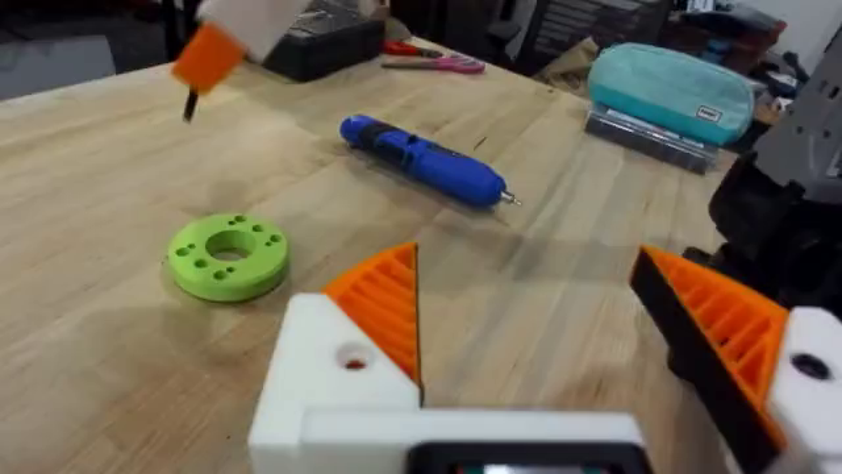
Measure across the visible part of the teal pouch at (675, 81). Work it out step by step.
Physical size ≈ 10.9 cm
Edges: (660, 125), (685, 55)
Size in the image = √((685 − 660)² + (125 − 55)²) = 74 px
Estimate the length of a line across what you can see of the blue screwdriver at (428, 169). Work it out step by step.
Physical size ≈ 4.2 cm
Edges: (422, 182), (439, 146)
Size in the image = √((439 − 422)² + (182 − 146)²) = 40 px
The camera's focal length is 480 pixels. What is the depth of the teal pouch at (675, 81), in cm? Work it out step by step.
Depth = focal length × physical size / size in the image = 480 × 10.9 / 74 = 70.7 cm
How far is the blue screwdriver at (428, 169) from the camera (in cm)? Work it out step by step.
Depth = focal length × physical size / size in the image = 480 × 4.2 / 40 = 50.4 cm
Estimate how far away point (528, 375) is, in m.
0.357
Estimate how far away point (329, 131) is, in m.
0.599
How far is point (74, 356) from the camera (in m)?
0.300
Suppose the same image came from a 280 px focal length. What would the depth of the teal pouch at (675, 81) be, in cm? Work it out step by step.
Depth = focal length × physical size / size in the image = 280 × 10.9 / 74 = 41.2 cm
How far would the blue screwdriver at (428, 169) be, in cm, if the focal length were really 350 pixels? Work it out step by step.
Depth = focal length × physical size / size in the image = 350 × 4.2 / 40 = 36.8 cm
